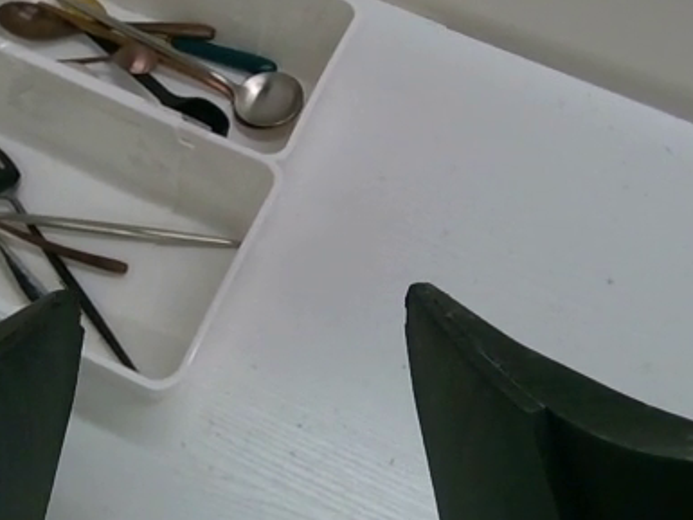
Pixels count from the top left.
pixel <533, 191>-pixel <44, 121> closer to camera: pixel <44, 121>
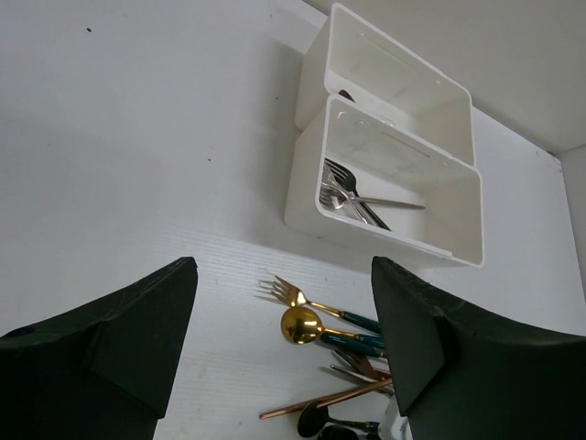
pixel <312, 93>-pixel <543, 334> closer to camera: pixel <543, 334>
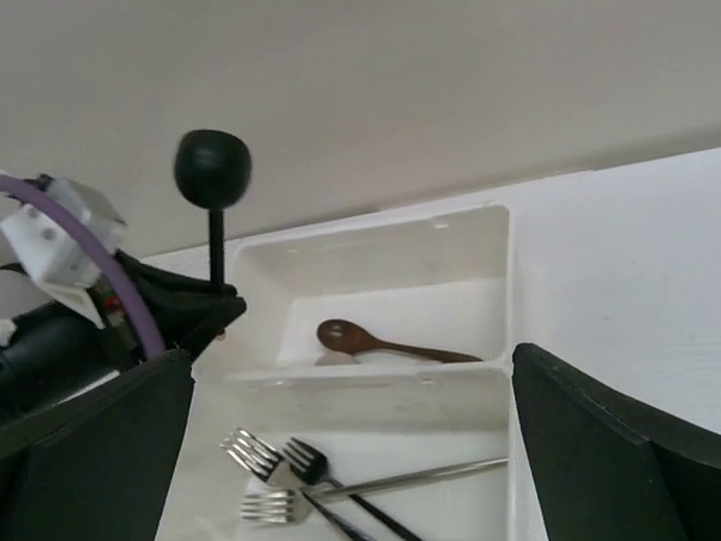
pixel <661, 254>-pixel <363, 274> closer to camera: pixel <661, 254>
